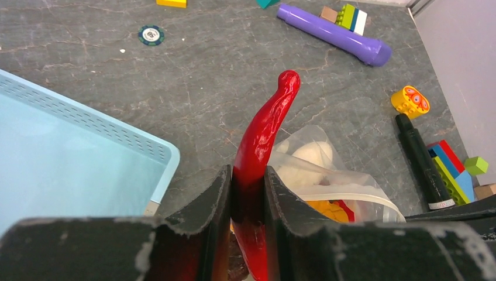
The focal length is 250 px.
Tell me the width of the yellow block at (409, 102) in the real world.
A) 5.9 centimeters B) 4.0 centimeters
A) 5.9 centimeters
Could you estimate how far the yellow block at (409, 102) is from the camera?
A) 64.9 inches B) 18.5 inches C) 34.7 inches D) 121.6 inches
B) 18.5 inches
